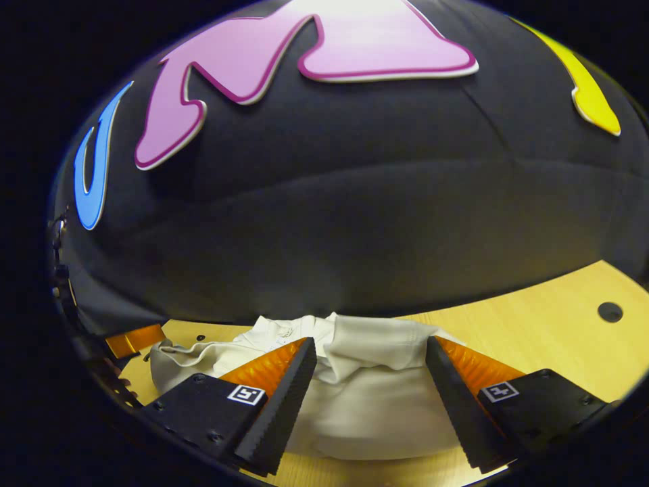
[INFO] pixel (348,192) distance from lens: 18.8 centimetres
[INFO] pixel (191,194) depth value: 20.1 centimetres
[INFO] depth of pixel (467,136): 13.7 centimetres
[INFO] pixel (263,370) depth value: 9.8 centimetres
